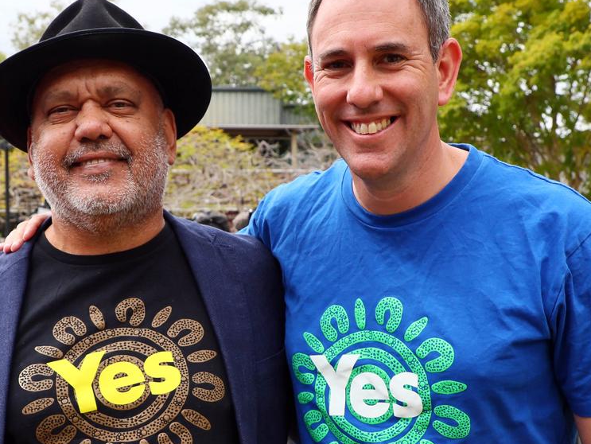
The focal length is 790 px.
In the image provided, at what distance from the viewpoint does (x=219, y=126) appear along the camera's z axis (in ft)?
99.7

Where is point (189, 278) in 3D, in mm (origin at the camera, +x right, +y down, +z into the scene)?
(-313, 168, 2322)

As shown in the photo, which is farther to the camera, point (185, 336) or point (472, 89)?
point (472, 89)

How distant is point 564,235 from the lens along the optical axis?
191 cm

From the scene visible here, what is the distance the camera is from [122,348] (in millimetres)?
2138

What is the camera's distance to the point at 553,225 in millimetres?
1938

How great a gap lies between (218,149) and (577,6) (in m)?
11.1

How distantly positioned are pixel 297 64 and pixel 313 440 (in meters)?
27.2

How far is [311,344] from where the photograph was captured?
213 centimetres

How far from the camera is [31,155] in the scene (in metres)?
2.38

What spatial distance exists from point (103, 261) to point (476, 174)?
1.08m

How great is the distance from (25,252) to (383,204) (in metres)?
1.06

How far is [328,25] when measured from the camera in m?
2.07

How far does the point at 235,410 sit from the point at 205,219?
415 centimetres

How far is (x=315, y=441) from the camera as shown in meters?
2.12

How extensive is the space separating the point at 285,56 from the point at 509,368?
28.0 meters

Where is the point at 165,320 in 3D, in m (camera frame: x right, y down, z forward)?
(-0.37, 0.28, 2.20)

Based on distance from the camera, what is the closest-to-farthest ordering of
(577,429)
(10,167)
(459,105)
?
(577,429), (459,105), (10,167)

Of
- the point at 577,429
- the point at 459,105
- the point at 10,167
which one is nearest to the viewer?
the point at 577,429

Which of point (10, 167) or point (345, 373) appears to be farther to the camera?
point (10, 167)

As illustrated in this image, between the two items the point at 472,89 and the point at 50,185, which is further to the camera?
the point at 472,89

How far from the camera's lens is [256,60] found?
4009 cm

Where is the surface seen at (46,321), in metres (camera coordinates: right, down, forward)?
(-0.70, 0.28, 2.19)
